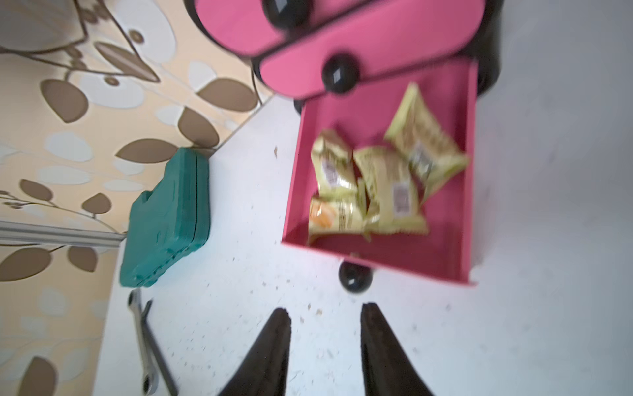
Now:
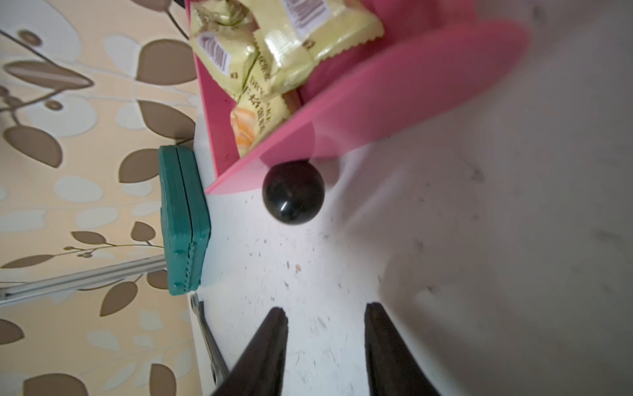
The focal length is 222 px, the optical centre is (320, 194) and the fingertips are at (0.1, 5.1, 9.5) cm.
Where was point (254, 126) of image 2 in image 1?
[333, 220]
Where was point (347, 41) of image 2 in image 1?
[413, 230]
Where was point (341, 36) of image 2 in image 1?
[410, 225]
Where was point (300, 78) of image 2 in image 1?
[384, 231]
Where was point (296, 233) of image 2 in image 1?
[327, 288]
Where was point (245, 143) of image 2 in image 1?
[317, 222]
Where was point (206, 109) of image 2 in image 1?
[291, 184]
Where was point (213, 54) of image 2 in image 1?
[329, 174]
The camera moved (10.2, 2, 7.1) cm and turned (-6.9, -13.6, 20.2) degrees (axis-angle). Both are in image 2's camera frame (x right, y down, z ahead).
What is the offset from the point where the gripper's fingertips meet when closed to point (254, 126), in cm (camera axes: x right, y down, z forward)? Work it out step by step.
Match in image 1: (333, 220)
Lens distortion: small
Without the rotation = (333, 220) rotated by (6.9, 13.6, -20.2) degrees = (390, 178)
Disparity in x = 390 − 254 = 136 px
Pixels from centre = 390 − 320 = 70 px
Depth = (focal length × move right − pixels from centre × move ahead) ÷ disparity = (222 × 10.2 − 70 × 7.1) ÷ 136 = (2264.4 − 497) ÷ 136 = 1767.4 ÷ 136 = 13.0 cm
Right of the camera ≈ -3.8 cm
Down from the camera ≈ -3.7 cm
Offset = (right, down, depth) − fingertips = (-3.8, -3.7, 13.0) − (0.1, 5.1, 9.5) = (-3.9, -8.8, 3.5) cm
Would the fingertips close on that exact spot? no
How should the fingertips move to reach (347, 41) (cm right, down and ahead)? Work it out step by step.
Match in image 1: (413, 230)
Lens distortion: small
Without the rotation = (413, 230) rotated by (6.9, 13.6, -20.2) degrees = (485, 157)
Disparity in x = 485 − 347 = 138 px
Pixels from centre = 485 − 320 = 165 px
Depth = (focal length × move right − pixels from centre × move ahead) ÷ disparity = (222 × 10.2 − 165 × 7.1) ÷ 138 = (2264.4 − 1171.5) ÷ 138 = 1092.9 ÷ 138 = 7.9 cm
Right of the camera ≈ 1.0 cm
Down from the camera ≈ -5.1 cm
Offset = (right, down, depth) − fingertips = (1.0, -5.1, 7.9) − (0.1, 5.1, 9.5) = (0.9, -10.2, -1.6) cm
Would the fingertips close on that exact spot? no
